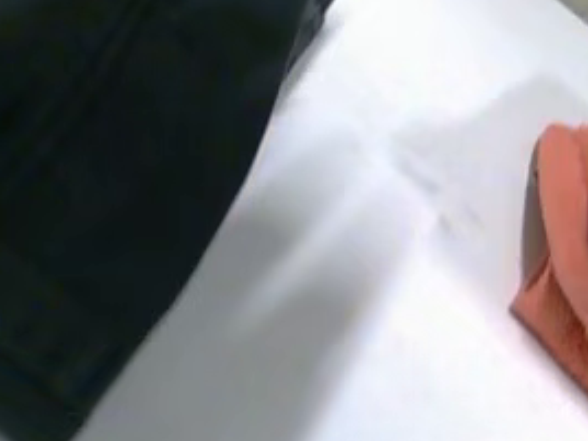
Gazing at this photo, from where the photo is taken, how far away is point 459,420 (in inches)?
9.02

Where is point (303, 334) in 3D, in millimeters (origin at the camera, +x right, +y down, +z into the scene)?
(2, 28, 215)

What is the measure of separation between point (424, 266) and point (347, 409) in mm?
74

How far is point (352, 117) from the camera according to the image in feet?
1.006

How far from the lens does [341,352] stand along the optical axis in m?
0.219

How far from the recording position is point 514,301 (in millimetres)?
276

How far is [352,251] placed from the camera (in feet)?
0.826

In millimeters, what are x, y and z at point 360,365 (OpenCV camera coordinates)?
(16, 36, 221)

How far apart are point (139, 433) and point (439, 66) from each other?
266mm

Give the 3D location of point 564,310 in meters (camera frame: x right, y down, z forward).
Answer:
(0.078, 0.026, 0.263)

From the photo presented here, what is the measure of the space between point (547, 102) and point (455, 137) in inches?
4.65

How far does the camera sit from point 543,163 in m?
0.344

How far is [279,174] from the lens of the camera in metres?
0.256

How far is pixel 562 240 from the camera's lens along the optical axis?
290 mm

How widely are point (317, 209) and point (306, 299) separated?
3.8 centimetres

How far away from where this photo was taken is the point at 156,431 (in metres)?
0.170
